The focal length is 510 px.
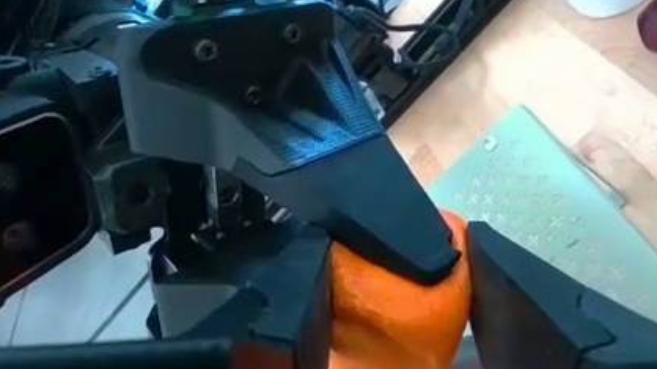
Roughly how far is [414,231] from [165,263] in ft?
0.30

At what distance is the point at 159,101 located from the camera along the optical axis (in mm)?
115

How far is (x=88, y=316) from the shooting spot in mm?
3985

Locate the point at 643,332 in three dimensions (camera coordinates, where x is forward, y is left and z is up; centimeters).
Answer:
(6.1, -3.9, -1.8)

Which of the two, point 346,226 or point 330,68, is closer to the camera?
point 346,226

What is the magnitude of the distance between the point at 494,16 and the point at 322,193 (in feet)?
1.80

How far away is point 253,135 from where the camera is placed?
0.371 feet

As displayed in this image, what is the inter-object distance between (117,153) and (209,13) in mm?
52

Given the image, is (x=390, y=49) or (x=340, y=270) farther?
(x=390, y=49)

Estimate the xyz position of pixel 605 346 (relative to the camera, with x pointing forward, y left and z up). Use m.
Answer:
(0.058, -0.032, -0.019)

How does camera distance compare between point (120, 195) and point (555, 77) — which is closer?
point (120, 195)

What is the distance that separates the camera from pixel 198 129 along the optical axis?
11.8cm

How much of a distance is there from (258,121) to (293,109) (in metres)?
0.01

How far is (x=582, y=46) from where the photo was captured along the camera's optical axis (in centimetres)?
47.1

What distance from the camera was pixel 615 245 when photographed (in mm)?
237

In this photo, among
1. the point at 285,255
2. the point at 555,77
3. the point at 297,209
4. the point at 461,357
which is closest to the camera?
the point at 285,255

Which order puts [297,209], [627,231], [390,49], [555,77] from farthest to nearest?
[390,49]
[555,77]
[627,231]
[297,209]

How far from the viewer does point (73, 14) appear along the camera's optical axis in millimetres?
177

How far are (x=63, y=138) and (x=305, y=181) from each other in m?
0.07

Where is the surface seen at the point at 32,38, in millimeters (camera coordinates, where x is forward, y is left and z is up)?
(172, 99, 49)

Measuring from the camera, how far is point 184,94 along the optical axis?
113mm

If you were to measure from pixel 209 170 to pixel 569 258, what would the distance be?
191 mm

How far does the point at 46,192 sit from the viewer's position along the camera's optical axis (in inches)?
5.39
